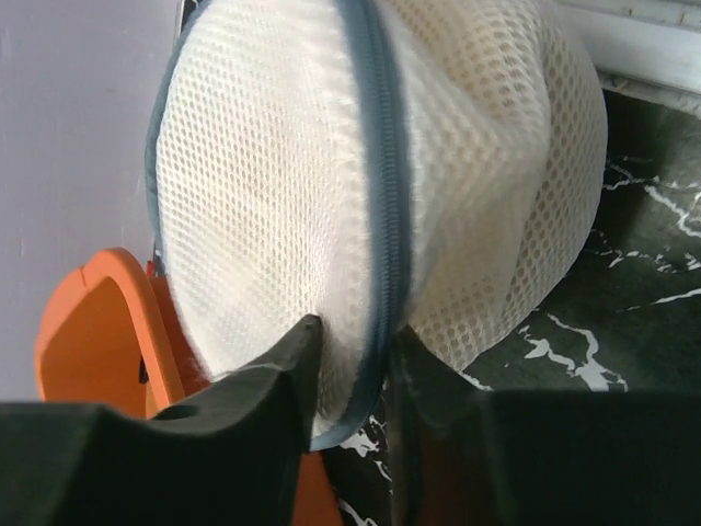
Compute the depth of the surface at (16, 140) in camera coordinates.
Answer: about 38.3 cm
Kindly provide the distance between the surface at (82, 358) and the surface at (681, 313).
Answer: about 44.5 cm
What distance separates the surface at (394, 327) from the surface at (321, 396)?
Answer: about 3.3 cm
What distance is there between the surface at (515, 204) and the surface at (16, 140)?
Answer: about 40.6 cm
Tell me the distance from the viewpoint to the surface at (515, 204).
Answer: about 13.0 cm
